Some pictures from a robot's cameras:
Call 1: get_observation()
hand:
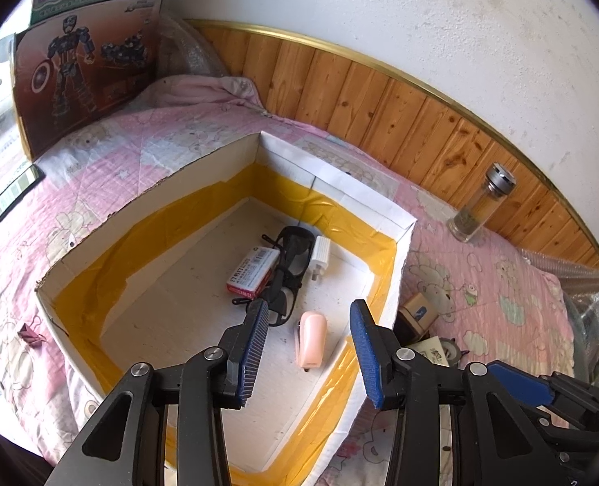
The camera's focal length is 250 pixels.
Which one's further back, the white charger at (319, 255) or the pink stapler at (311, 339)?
The white charger.
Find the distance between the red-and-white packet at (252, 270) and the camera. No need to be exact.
Approx. 28 cm.
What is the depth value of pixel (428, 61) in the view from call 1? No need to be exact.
Approx. 38 cm.
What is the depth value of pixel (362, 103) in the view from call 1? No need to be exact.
Approx. 51 cm.
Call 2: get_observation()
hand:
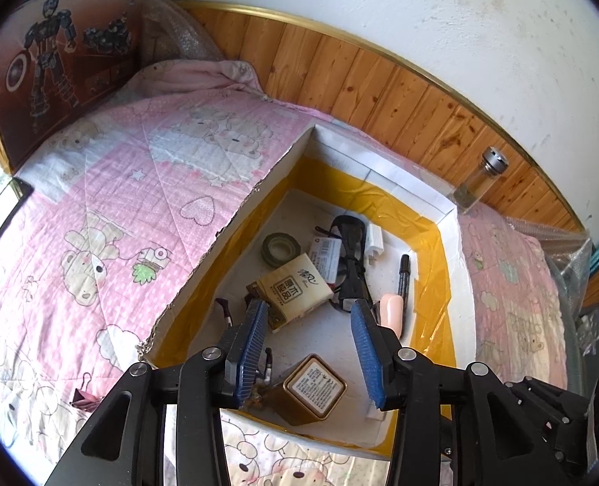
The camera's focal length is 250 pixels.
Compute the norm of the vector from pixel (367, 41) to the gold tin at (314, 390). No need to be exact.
Approx. 63 cm.
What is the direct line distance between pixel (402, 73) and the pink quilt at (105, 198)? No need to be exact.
Approx. 63 cm.
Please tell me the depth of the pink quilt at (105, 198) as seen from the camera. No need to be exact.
Approx. 27 cm.
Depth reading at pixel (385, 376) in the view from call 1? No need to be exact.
Approx. 7 cm.
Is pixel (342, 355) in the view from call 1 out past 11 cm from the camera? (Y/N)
Y.
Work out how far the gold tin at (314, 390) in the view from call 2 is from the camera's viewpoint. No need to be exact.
Approx. 18 cm.
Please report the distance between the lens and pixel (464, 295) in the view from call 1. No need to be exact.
Approx. 38 cm.
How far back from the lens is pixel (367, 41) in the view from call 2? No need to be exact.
Approx. 41 cm.
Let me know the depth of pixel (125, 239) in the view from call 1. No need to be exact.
Approx. 19 cm.
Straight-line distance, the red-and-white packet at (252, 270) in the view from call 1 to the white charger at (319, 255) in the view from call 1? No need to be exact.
Approx. 8 cm.
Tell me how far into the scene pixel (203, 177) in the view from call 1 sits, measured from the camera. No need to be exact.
Approx. 25 cm.
